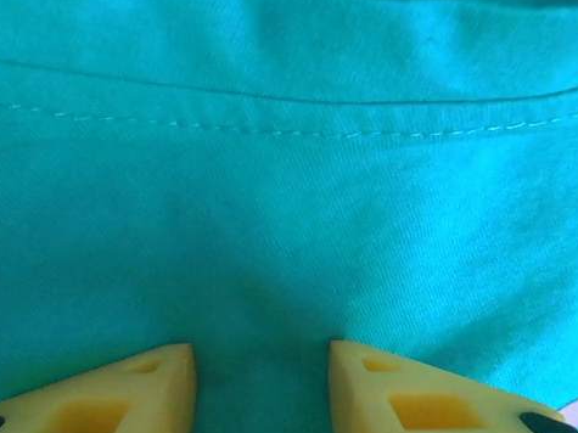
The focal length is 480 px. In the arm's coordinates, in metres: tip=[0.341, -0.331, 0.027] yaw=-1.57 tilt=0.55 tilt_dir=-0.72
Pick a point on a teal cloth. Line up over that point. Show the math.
Teal cloth: at (257, 130)
Going straight down, the gripper lands at: (257, 368)
Gap right in the image ~ -0.004 m
Gap up in the image ~ 0.046 m
Image right, in the arm's axes = (cos(yaw), sin(yaw)) = (cos(-1.57), sin(-1.57)) = (0.001, -1.000)
Image up, in the arm's axes = (-sin(yaw), cos(yaw)) = (1.000, 0.001)
Move = gap right * image right + gap up * image up = -0.004 * (0.001, -1.000) + 0.046 * (1.000, 0.001) = (0.046, 0.004) m
Target = tip + move = (0.341, -0.331) + (0.046, 0.004) = (0.387, -0.327) m
Distance to move = sqrt(0.046**2 + 0.004**2) = 0.046 m
Lined up already (within 0.02 m)? 0.046 >= 0.02, so no
